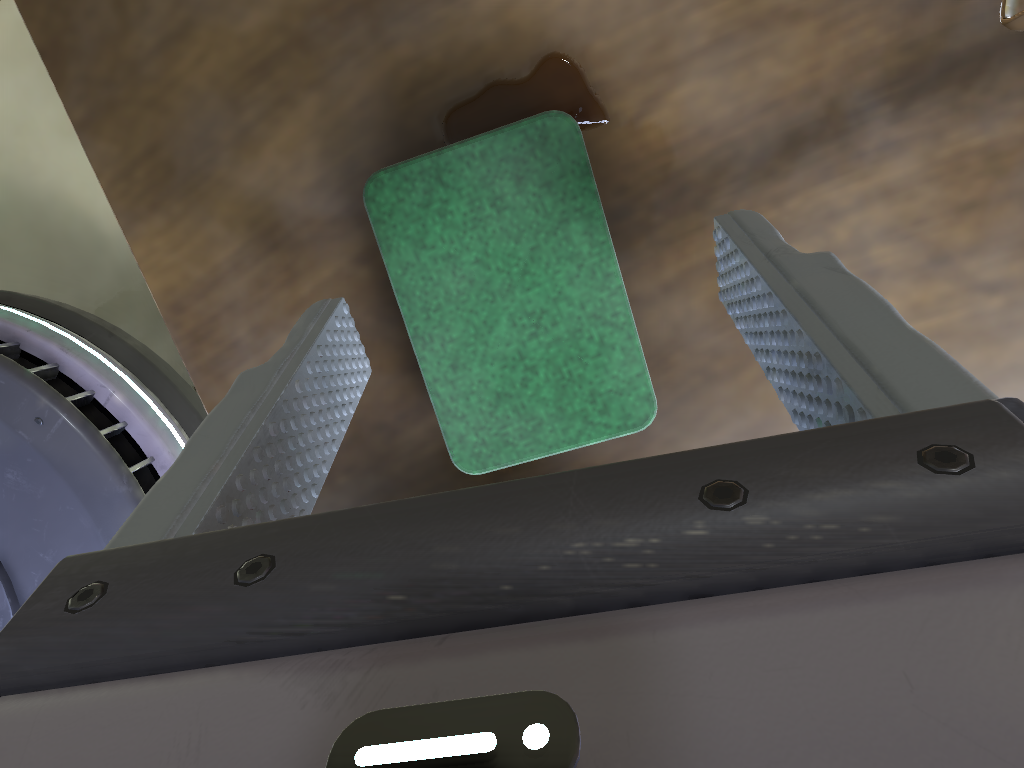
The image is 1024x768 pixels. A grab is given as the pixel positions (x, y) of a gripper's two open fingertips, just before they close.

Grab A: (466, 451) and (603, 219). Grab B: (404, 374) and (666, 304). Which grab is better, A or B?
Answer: B

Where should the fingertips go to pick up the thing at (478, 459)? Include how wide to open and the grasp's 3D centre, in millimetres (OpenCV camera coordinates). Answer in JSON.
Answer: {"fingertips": [[392, 334], [651, 255]], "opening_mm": 88, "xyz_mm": [2, -28, 221]}

